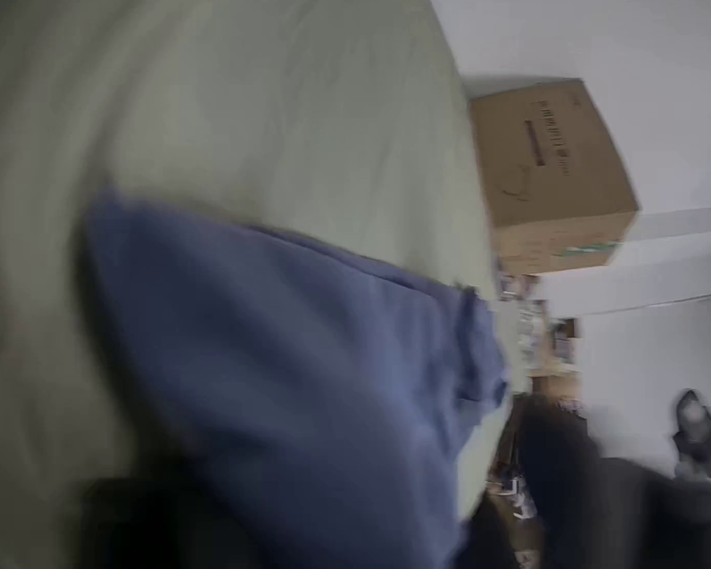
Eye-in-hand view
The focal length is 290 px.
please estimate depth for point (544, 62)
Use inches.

27.2 in

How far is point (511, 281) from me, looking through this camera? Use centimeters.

115.4 cm

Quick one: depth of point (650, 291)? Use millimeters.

1999 mm

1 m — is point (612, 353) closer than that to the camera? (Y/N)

N

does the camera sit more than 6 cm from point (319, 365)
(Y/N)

Y

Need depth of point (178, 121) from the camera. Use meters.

0.071 m

